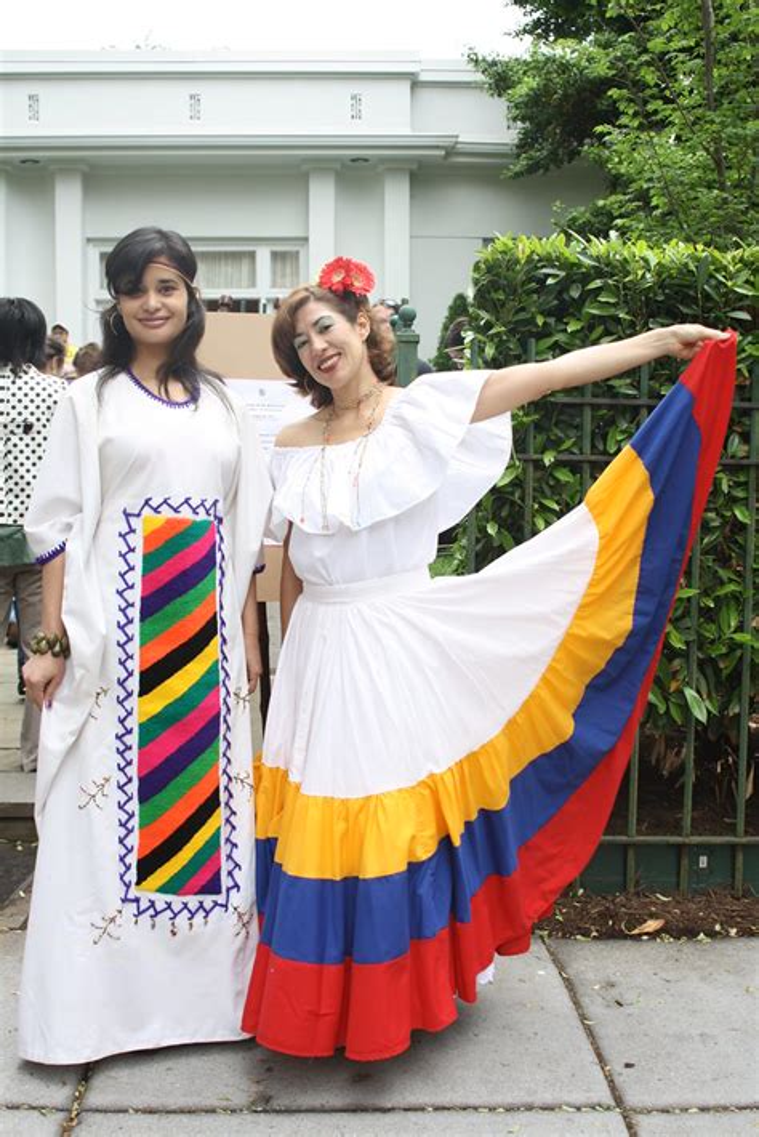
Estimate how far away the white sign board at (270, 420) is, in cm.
446.1
